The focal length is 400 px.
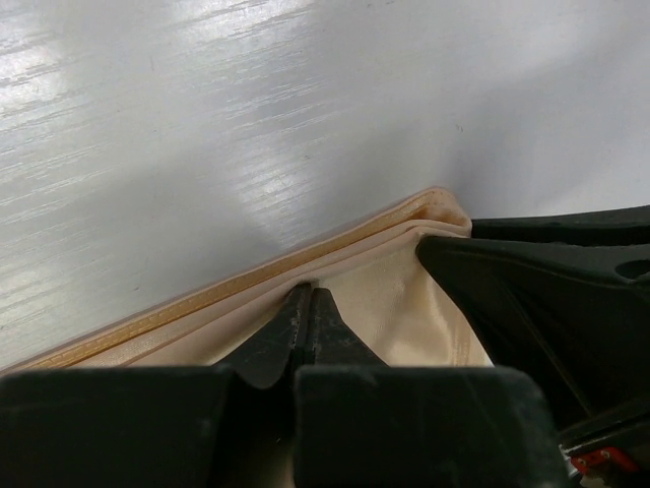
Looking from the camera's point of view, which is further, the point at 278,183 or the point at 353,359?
the point at 278,183

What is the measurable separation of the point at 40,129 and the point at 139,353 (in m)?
0.074

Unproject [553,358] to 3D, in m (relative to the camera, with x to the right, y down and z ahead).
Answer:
(0.069, 0.033, 0.121)

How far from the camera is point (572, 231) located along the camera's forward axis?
0.129m

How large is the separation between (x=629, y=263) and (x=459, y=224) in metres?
0.064

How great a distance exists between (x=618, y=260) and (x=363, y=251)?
0.261ft

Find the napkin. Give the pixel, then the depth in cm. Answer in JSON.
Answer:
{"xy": [406, 306], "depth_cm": 17.5}

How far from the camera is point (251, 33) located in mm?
109

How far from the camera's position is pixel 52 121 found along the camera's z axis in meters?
0.098

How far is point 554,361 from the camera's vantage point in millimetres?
121

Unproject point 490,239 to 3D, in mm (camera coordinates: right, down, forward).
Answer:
(56, -4, 137)

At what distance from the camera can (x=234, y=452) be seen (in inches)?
1.68

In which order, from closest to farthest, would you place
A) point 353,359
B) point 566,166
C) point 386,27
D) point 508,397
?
point 508,397
point 353,359
point 386,27
point 566,166

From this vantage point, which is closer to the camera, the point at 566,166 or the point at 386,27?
the point at 386,27

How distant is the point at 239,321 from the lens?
0.462ft

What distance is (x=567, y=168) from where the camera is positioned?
0.622ft

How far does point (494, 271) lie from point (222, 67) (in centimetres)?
10.4

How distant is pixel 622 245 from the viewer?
12.0cm
